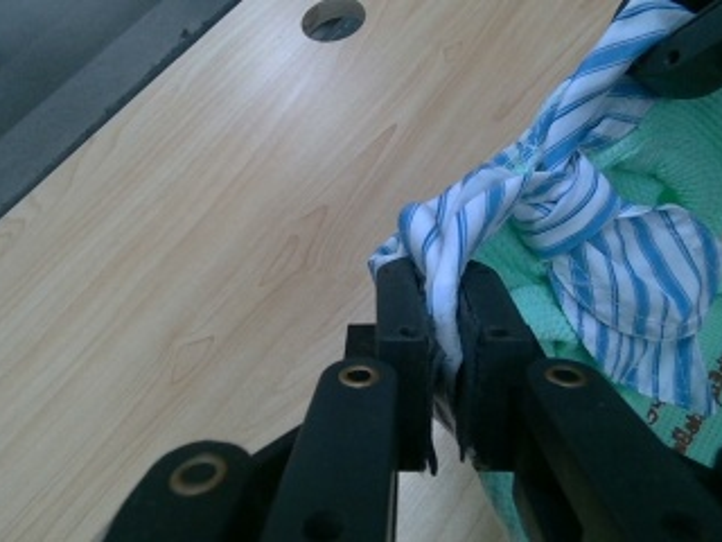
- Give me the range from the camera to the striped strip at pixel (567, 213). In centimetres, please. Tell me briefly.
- It's 9.7 cm away.
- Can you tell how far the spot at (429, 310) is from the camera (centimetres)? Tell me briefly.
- Estimated at 8.9 cm.
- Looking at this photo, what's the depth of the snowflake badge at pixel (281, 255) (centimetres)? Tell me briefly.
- I can't see the snowflake badge here.
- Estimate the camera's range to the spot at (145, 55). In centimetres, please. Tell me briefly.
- 122.4 cm from the camera.
